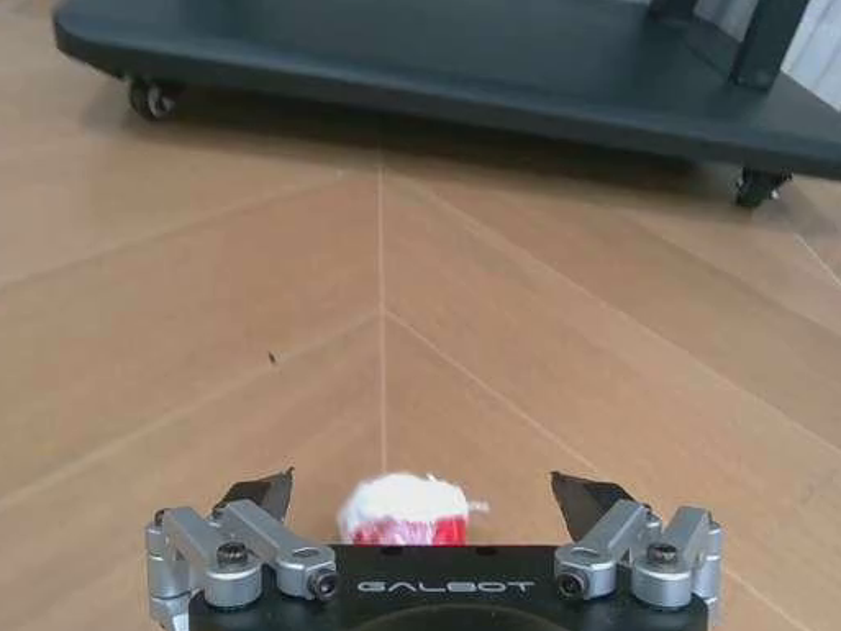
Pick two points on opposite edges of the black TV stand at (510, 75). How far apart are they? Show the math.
True size ≈ 60.6 cm
Edge pixels: (115, 75), (784, 75)
Apparent size = 784 - 115 = 669 px
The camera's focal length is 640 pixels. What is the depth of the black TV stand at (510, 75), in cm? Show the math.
Distance from the camera = focal length * true size / apparent size = 640 * 60.6 / 669 = 58.0 cm
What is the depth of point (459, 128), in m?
0.623
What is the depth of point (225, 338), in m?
0.361
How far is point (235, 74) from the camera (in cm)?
46.3
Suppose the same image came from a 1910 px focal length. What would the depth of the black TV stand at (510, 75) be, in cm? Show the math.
Distance from the camera = focal length * true size / apparent size = 1910 * 60.6 / 669 = 173.0 cm
